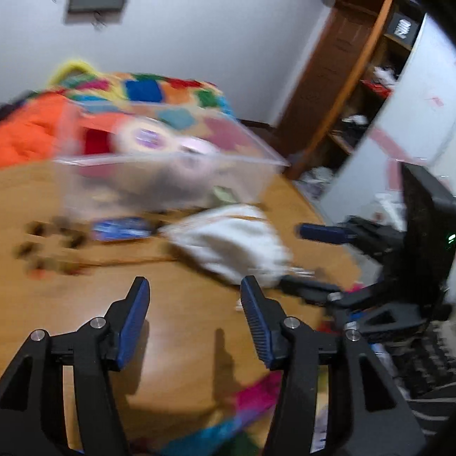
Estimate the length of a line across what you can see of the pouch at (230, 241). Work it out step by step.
Physical size ≈ 7.7 cm
Opposite edges: (208, 270), (257, 208)
Apparent size = sqrt((257 - 208)^2 + (270 - 208)^2) = 79 px
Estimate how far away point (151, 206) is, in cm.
22.1
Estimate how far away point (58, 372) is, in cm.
5.6
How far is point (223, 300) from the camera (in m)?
0.188
